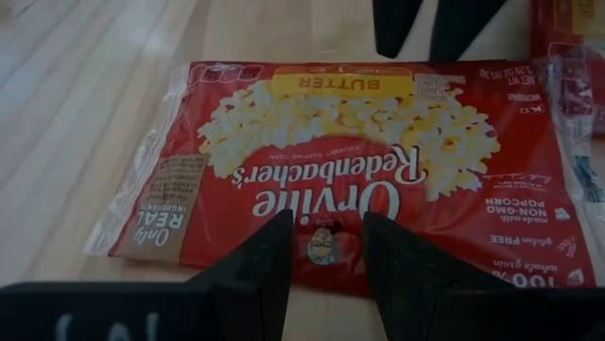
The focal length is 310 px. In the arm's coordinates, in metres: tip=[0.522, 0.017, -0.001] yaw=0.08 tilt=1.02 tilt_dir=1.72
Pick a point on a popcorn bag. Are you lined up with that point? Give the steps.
Popcorn bag: at (359, 180)
Where the gripper would land if it went straight down: (333, 227)
Offset right in the image ≈ 0.010 m
Offset up in the image ≈ 0.012 m
Image right, in the arm's axes = (cos(yaw), sin(yaw)) = (cos(0.08), sin(0.08)) = (0.997, 0.080)
Image up, in the arm's axes = (-sin(yaw), cos(yaw)) = (-0.080, 0.997)
Move = offset right · image right + offset up · image up = 0.010 · (0.997, 0.080) + 0.012 · (-0.080, 0.997) = (0.009, 0.013) m
Goal = tip + move = (0.522, 0.017) + (0.009, 0.013) = (0.531, 0.030) m
Length of the move = √(0.009² + 0.013²) = 0.016 m
Lined up (within 0.02 m)? 0.016 < 0.02, so yes
